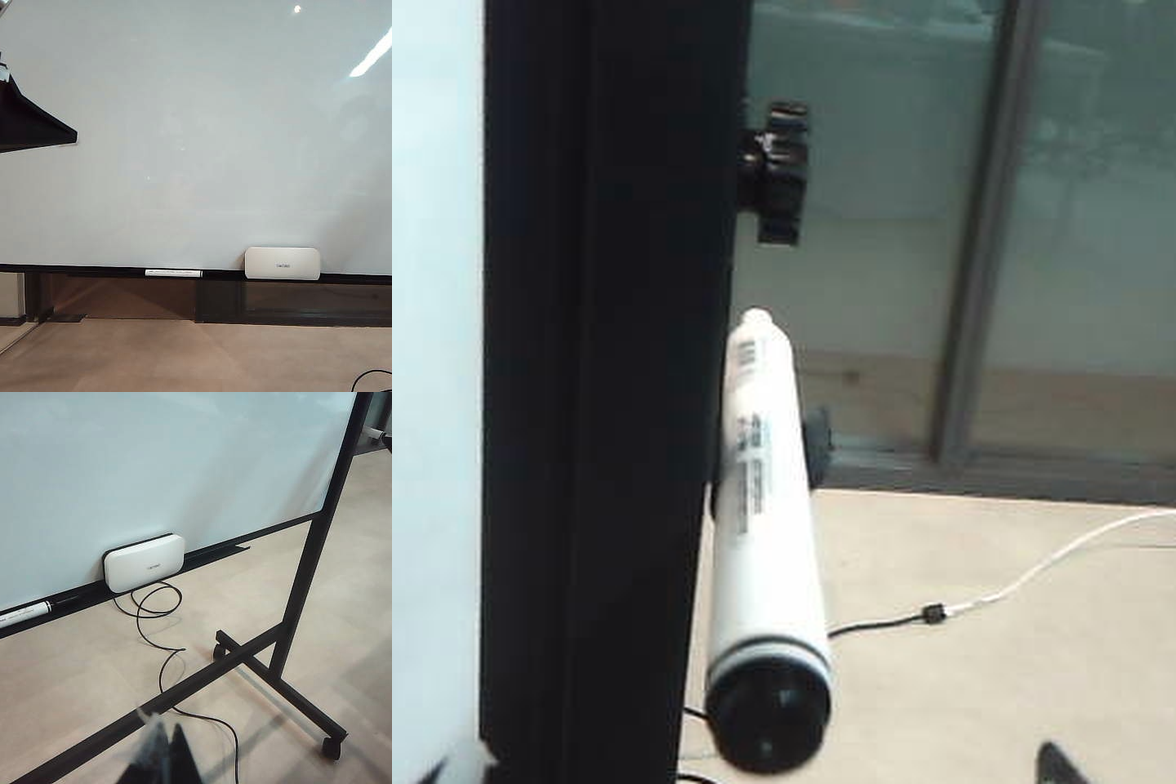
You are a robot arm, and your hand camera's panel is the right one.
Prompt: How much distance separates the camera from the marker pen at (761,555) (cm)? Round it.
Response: approximately 14 centimetres

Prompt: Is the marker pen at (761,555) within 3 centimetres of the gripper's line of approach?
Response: yes

